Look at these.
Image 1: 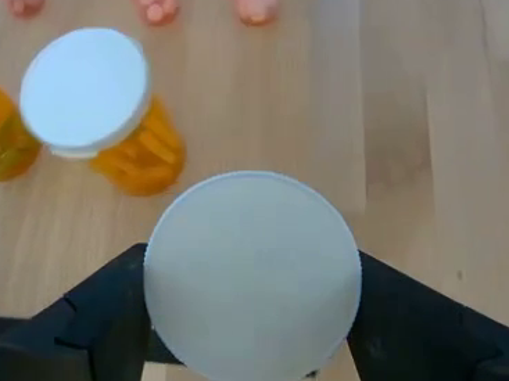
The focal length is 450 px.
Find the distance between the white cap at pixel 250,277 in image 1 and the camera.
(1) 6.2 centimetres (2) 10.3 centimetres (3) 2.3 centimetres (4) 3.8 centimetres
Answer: 2
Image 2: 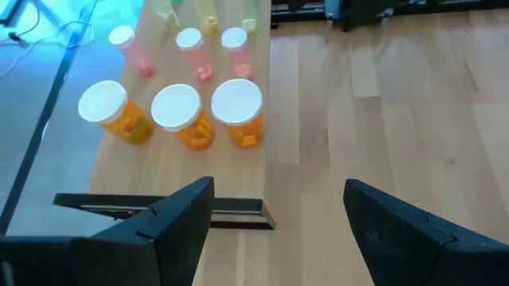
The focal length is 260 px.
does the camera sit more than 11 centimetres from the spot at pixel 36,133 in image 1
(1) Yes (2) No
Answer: 1
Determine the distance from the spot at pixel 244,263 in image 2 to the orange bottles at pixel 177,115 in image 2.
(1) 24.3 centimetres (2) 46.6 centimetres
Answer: 1
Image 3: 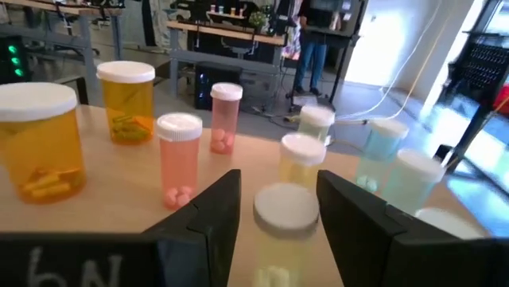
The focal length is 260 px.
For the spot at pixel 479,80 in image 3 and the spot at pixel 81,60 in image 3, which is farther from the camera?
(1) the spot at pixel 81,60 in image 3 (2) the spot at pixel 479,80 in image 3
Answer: 1
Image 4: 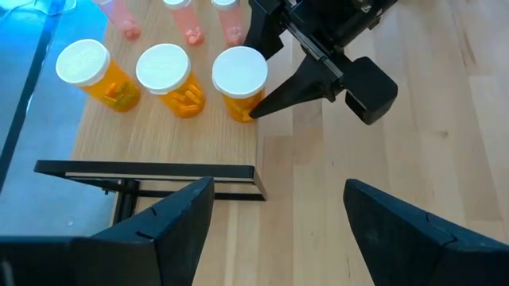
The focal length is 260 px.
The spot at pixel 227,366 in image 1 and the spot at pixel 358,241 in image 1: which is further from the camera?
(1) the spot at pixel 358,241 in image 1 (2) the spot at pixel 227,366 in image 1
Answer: 1
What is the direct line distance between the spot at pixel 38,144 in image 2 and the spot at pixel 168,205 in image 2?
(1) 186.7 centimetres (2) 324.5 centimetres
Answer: 1
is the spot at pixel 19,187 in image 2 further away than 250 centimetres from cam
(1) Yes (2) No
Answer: 2
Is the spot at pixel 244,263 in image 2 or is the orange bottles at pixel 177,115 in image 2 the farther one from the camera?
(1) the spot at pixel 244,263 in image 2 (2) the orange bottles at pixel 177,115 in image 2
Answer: 1
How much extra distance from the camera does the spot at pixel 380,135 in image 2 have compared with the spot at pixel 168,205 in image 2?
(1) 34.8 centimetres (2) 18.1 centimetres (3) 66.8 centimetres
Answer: 1
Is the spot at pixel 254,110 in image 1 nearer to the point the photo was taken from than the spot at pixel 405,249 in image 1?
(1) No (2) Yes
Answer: 2
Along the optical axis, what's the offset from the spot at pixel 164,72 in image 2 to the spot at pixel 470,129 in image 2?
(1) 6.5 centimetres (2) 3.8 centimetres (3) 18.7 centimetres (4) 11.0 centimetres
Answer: 1
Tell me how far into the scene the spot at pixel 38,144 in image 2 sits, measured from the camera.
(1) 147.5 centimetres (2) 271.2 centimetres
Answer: 1
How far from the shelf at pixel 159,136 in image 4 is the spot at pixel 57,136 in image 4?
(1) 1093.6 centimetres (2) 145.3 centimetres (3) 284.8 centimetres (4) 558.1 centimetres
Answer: 2
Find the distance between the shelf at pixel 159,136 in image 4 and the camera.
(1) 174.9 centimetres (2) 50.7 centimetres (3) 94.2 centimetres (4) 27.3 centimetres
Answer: 4
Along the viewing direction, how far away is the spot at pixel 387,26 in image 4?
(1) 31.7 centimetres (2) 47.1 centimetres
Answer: 2
